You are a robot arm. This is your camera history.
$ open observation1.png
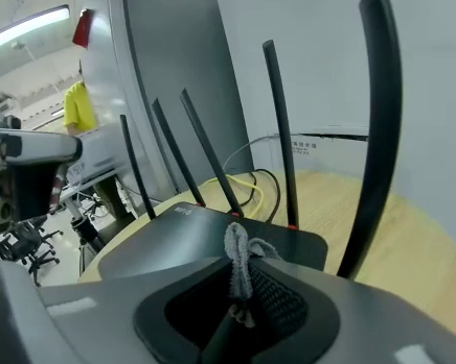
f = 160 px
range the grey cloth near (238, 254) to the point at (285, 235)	7 cm
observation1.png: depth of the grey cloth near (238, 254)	10 cm
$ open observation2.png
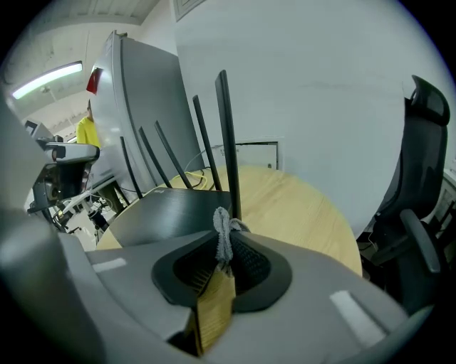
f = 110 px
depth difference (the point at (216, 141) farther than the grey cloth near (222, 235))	39 cm
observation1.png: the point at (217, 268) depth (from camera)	9 cm
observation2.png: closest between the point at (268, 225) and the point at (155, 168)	The point at (268, 225)
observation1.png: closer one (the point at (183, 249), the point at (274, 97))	The point at (274, 97)
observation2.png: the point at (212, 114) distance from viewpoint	43 cm
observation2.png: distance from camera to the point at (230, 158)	11 cm
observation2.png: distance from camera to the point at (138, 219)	16 cm
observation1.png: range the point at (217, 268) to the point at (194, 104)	54 cm
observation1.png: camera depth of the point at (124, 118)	21 cm
